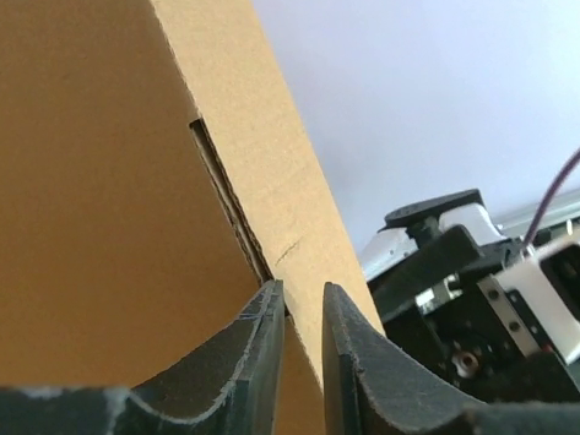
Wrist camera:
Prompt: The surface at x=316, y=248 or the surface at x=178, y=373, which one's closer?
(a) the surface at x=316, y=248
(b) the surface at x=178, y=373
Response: (b)

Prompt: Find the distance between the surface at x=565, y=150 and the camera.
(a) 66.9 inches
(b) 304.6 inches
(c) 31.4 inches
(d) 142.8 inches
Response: (c)

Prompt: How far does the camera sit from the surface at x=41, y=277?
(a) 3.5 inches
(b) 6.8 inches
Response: (b)

